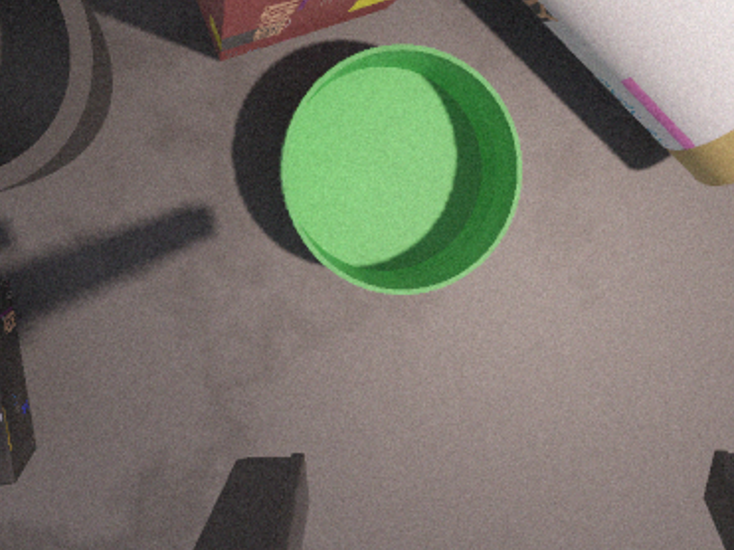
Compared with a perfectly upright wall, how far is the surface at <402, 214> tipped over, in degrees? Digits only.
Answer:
90
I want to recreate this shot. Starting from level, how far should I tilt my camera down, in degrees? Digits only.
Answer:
77
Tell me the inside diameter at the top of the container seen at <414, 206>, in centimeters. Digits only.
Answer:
6
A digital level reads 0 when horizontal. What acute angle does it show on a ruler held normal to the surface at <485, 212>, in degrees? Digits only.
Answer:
5
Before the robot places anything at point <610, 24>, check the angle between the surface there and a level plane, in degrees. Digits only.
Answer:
61
